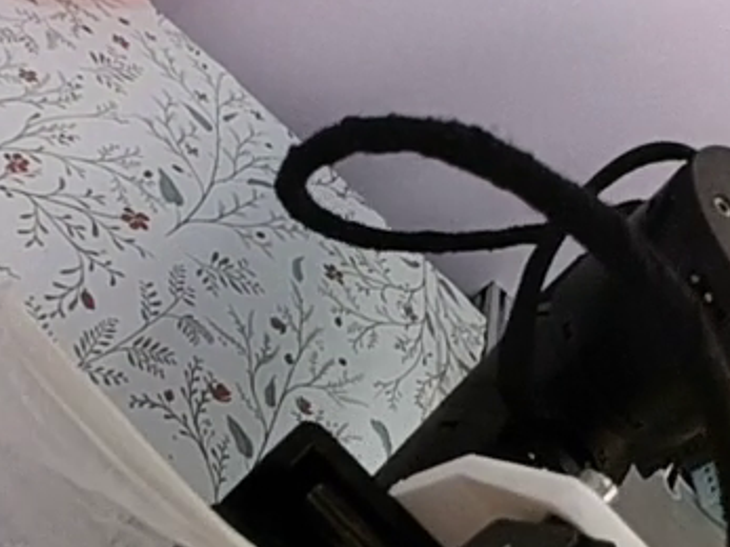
Say the depth of the spot at (632,392).
159 mm, roughly.
The spot at (657,19) vs the spot at (400,529): is the first one nearer the camera? (Y/N)
N
Taking depth into account, what's the distance between the spot at (375,68) and the spot at (367,434)?
The distance is about 370 mm.
is the spot at (367,434) nearer to camera compared to the spot at (623,325)
(Y/N)
N
I'd like the distance from the camera to the spot at (625,3).
Depth: 575 mm.
